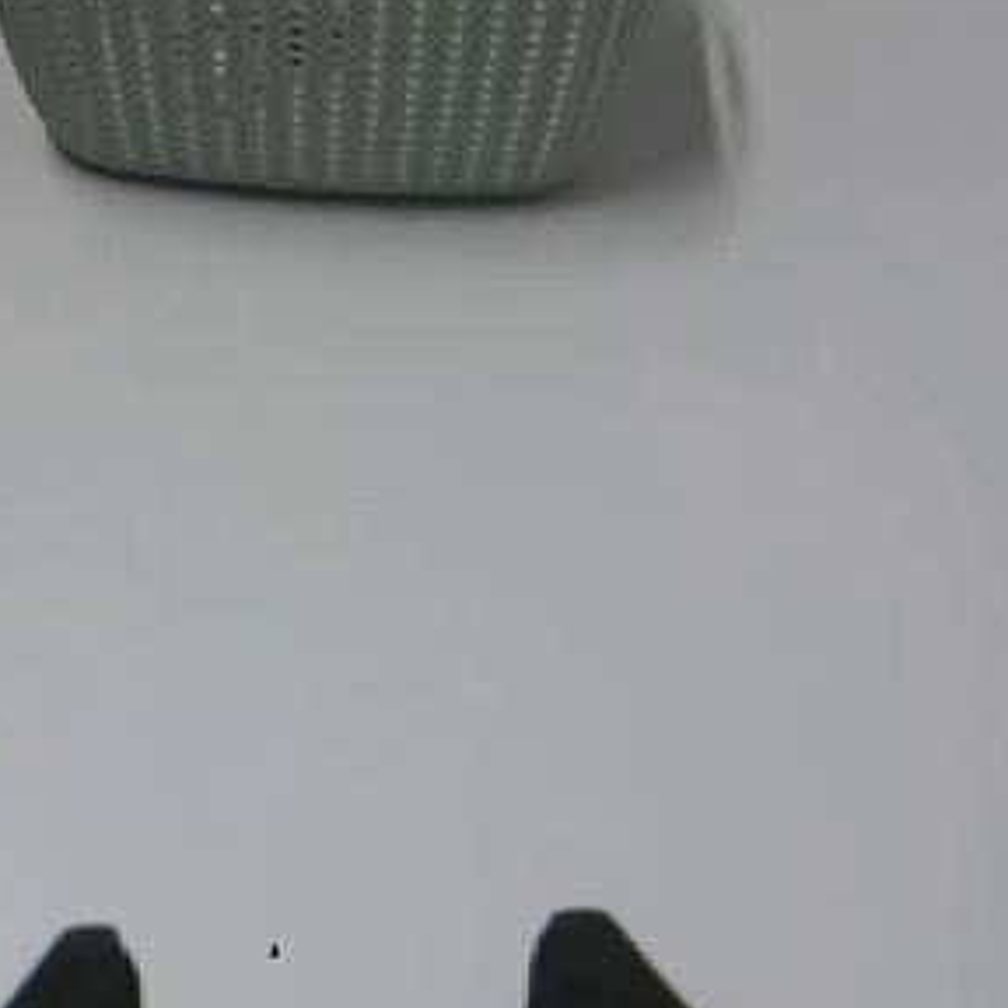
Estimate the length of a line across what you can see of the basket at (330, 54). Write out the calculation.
Actual size: about 17.3 cm
Edges: (12, 64), (624, 64)
Size in pixels = 624 - 12 = 612 px
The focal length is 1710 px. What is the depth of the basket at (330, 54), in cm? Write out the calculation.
Distance from the camera = focal length * actual size / size in pixels = 1710 * 17.3 / 612 = 48.3 cm
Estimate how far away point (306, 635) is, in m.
0.42
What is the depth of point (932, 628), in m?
0.43
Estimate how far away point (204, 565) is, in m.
0.43
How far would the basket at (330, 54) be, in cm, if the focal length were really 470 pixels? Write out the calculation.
Distance from the camera = focal length * actual size / size in pixels = 470 * 17.3 / 612 = 13.3 cm
